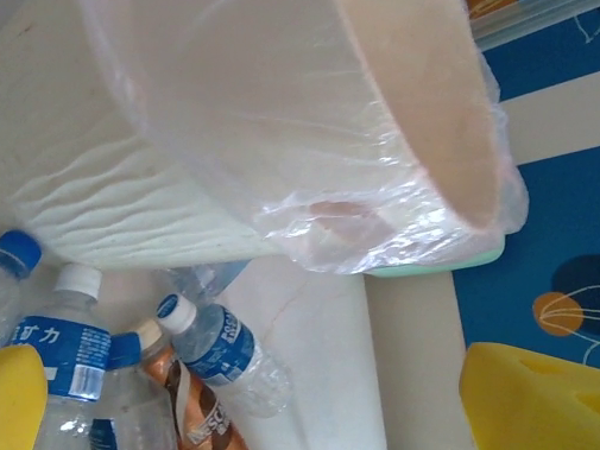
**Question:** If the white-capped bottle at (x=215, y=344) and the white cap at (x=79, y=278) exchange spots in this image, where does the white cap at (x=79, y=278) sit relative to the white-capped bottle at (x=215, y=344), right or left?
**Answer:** right

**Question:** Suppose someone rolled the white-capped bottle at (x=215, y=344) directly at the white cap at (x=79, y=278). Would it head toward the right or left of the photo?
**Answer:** left

